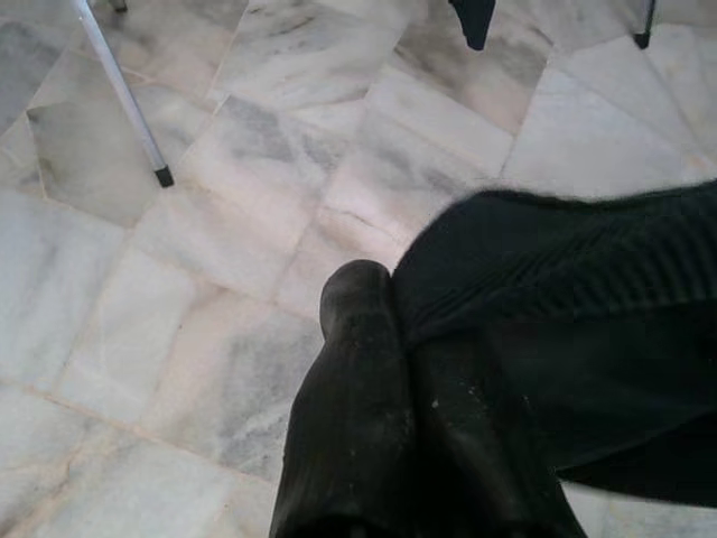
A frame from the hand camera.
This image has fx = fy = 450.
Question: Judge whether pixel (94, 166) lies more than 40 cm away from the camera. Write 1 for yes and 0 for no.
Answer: 1

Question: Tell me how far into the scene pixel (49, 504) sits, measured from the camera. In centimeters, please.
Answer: roughly 61.1 cm

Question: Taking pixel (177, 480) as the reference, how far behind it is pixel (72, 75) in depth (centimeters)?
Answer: roughly 21.8 cm

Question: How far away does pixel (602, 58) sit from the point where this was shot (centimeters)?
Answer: roughly 96.0 cm

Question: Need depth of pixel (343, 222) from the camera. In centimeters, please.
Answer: roughly 78.0 cm

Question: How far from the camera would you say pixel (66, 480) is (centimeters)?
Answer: roughly 62.1 cm

